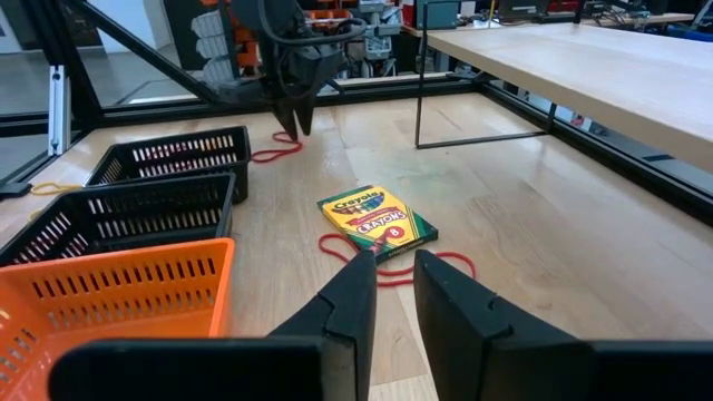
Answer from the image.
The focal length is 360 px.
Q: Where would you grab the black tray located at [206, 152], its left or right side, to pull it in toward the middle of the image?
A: right
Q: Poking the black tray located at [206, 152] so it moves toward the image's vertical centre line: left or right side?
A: left
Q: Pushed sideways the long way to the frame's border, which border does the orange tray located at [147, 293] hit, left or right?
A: right
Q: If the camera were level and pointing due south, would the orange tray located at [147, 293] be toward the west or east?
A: east
